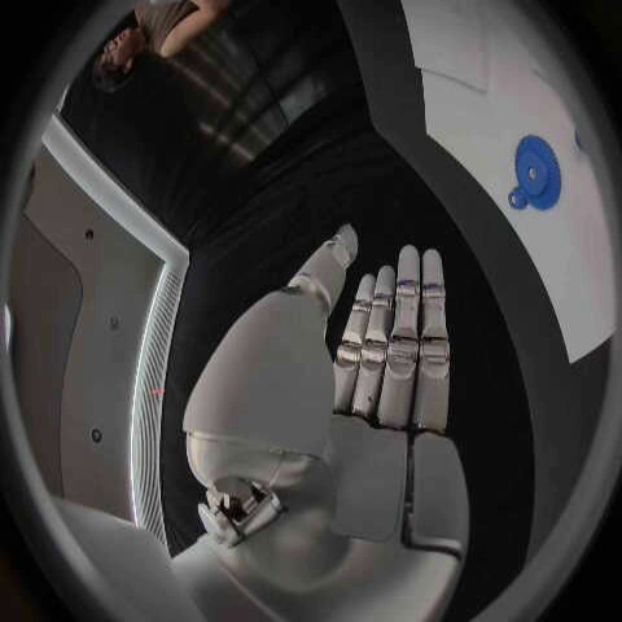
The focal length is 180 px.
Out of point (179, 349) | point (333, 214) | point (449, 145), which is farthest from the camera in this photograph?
point (179, 349)

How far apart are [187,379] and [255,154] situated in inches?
54.65

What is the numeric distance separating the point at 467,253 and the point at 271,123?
1268mm

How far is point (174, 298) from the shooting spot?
4.433 ft

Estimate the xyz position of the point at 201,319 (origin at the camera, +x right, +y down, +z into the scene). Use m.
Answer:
(-0.800, 0.041, 1.112)

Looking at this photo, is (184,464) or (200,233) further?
(200,233)

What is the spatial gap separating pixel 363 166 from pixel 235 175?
3.159 feet

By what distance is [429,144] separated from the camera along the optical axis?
0.237 metres

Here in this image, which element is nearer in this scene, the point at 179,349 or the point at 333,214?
the point at 333,214

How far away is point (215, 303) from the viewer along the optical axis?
107.0 centimetres

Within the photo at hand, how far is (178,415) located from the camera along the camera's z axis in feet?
3.288

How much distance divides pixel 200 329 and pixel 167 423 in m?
0.759

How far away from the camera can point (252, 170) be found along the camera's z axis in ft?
3.734

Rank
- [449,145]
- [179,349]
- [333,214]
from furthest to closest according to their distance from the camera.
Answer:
[179,349], [333,214], [449,145]

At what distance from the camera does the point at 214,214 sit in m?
1.356

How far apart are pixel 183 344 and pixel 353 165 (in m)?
1.564

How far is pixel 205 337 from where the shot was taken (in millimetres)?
1037

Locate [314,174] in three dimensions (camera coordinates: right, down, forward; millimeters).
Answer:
(5, -697, 985)

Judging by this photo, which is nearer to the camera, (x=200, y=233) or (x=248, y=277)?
(x=248, y=277)

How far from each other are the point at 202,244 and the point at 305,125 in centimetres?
122.4

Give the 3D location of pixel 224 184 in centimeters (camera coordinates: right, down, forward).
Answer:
(-71.4, -82.3, 117.6)

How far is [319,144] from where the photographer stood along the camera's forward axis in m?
1.006

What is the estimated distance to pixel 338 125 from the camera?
0.946 meters
